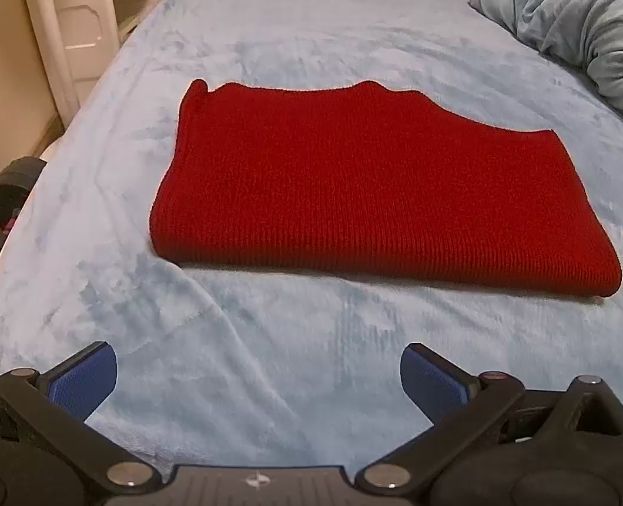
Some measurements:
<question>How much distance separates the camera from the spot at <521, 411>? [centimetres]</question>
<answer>8.8 centimetres</answer>
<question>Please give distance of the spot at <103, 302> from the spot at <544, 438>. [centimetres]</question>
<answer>37.6 centimetres</answer>
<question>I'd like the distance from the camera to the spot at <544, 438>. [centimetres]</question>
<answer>6.9 centimetres</answer>
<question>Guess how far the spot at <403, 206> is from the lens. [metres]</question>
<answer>0.442 metres</answer>
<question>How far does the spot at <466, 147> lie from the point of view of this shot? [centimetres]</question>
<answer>53.5 centimetres</answer>
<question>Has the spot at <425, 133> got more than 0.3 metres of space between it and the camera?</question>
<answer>yes</answer>
